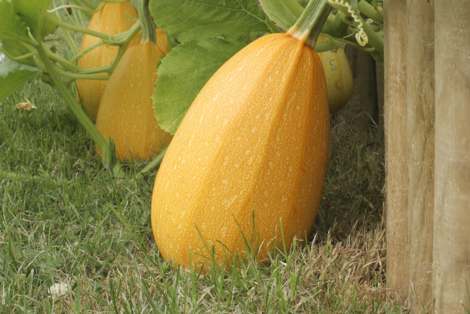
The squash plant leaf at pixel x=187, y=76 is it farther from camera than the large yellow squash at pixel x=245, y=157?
yes
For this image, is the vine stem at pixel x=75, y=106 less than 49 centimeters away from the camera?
no
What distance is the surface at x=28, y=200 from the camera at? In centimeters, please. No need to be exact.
It's roughly 111 centimeters from the lens.
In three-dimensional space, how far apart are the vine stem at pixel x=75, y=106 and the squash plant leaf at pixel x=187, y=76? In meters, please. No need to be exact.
Best guess: 0.22 meters.
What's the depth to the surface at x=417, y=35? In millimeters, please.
801 millimeters.
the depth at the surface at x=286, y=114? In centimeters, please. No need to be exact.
Estimated at 91 centimeters.
